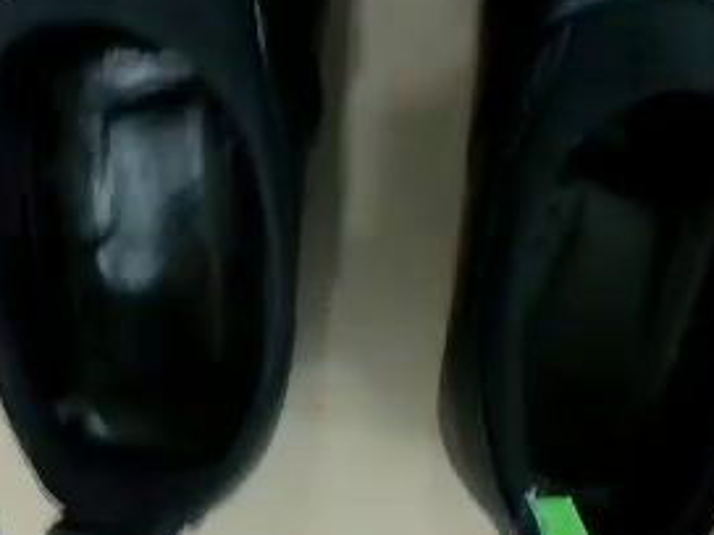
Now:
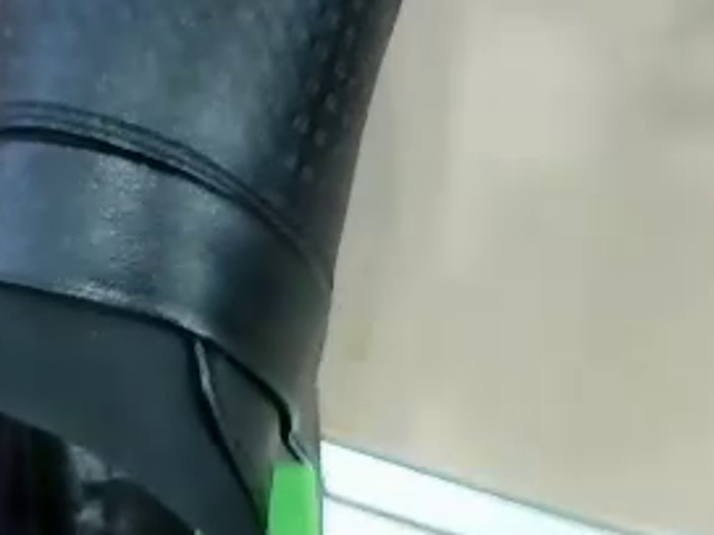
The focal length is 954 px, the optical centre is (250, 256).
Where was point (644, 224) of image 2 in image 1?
hidden
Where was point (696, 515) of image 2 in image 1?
out of view
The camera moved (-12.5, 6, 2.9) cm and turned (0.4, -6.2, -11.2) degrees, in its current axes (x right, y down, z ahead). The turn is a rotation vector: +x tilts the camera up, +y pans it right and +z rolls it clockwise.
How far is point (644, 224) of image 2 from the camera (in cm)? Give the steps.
Same point in image 1: hidden, so can't triangulate
Depth by eye ≈ 26.0 cm
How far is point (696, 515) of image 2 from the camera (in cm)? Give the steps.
Same point in image 1: out of view, so can't triangulate
Depth by eye ≈ 27.6 cm
